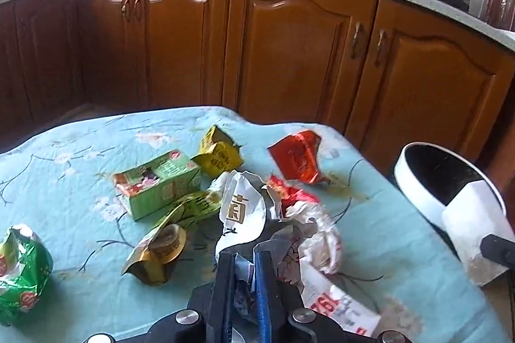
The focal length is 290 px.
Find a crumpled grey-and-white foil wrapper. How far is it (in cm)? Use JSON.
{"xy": [246, 223], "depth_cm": 14.6}
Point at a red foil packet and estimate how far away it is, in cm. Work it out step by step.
Position in the image: (298, 158)
Edges: (293, 134), (298, 181)
Apparent size = √((298 - 293)² + (181 - 134)²) = 47 px
Physical size ≈ 5.6 cm
Distance = focal length × physical size / apparent size = 290 × 5.6 / 47 = 34.6 cm
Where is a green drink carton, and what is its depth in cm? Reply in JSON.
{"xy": [158, 191], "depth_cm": 28.7}
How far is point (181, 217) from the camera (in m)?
0.252
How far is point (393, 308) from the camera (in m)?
0.222
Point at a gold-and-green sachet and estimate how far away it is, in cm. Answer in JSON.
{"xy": [160, 247], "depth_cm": 21.6}
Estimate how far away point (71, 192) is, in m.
0.304
